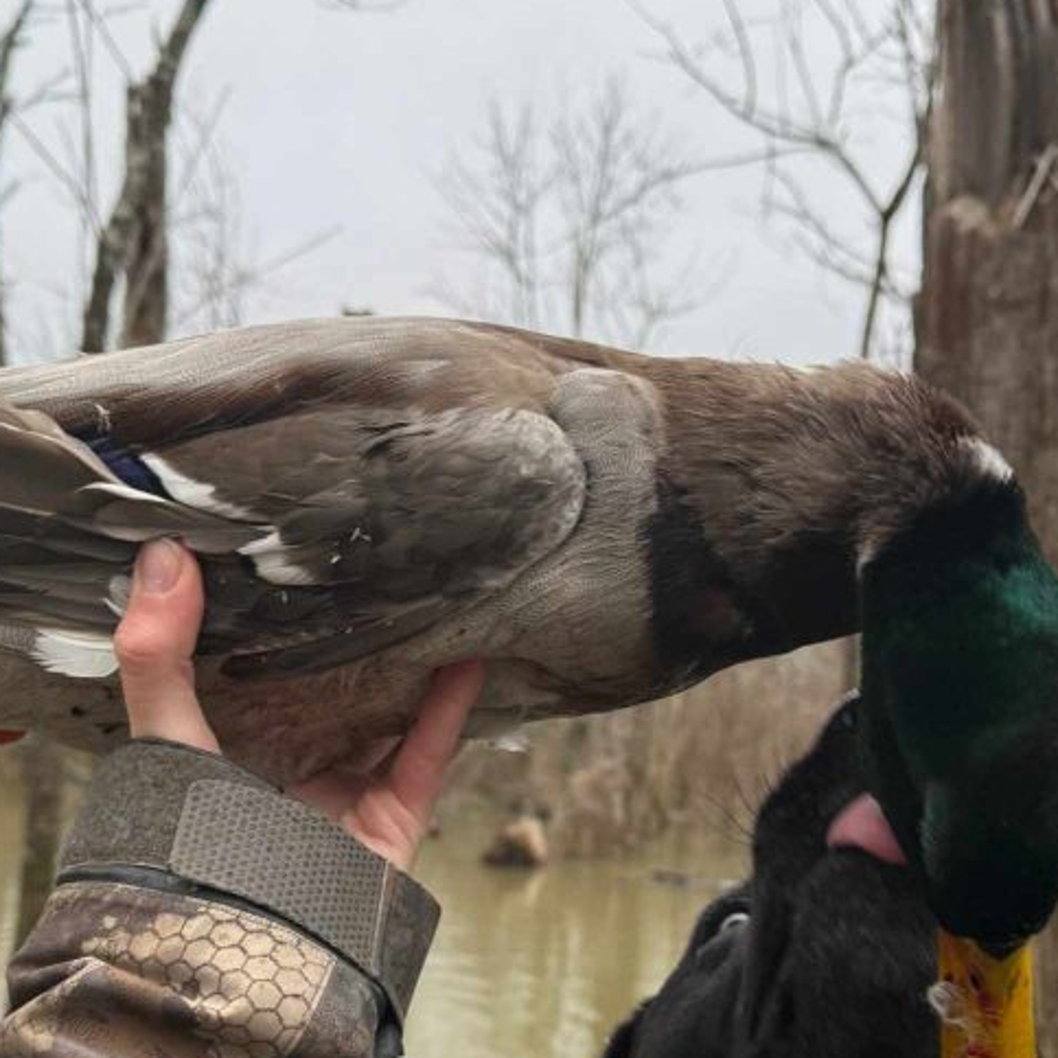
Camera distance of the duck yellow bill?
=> Around 0.679 m.
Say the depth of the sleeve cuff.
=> Around 0.622 m.
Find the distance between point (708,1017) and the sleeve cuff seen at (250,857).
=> Around 0.255 m.
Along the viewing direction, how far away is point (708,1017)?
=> Around 0.836 m.
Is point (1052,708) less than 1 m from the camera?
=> Yes.
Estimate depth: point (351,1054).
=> Around 0.604 m.
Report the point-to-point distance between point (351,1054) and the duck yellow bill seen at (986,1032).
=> Around 0.184 m.
